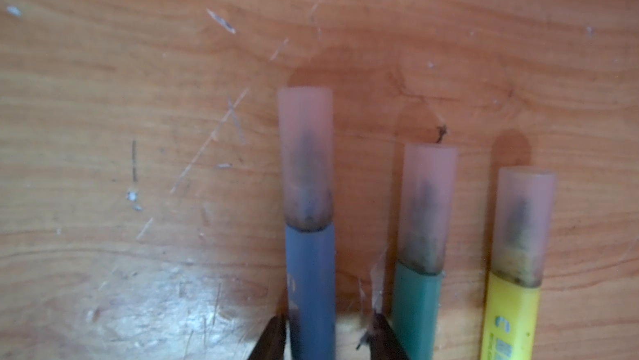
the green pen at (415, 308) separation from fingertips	31 mm.
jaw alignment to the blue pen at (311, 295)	4 mm to the left, then 21 mm up.
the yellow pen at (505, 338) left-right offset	63 mm to the right.
